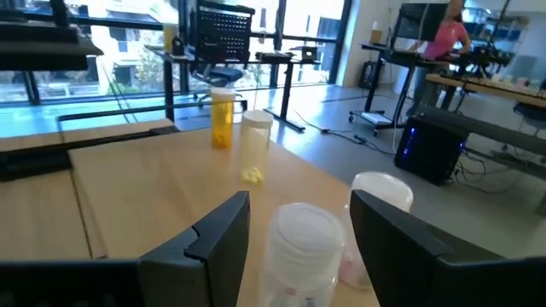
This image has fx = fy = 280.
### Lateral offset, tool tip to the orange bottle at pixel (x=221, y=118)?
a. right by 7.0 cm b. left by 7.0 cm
b

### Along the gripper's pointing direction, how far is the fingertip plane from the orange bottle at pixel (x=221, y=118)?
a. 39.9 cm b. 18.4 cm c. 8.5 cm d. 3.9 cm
b

